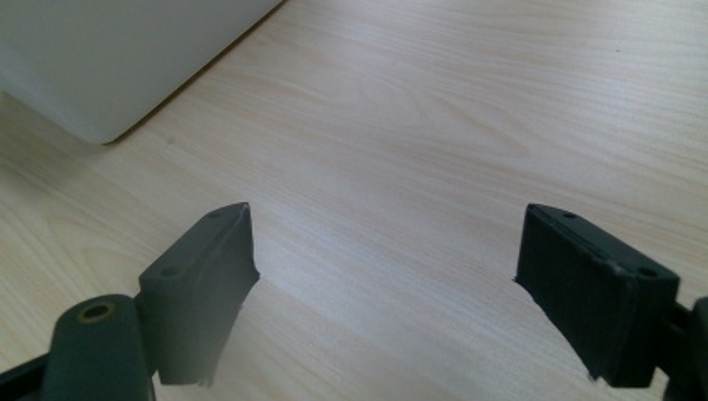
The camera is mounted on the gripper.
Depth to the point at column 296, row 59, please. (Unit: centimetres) 26.6 centimetres.
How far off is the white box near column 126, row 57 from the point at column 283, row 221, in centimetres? 14.3 centimetres.
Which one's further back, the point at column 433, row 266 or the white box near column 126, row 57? The white box near column 126, row 57.
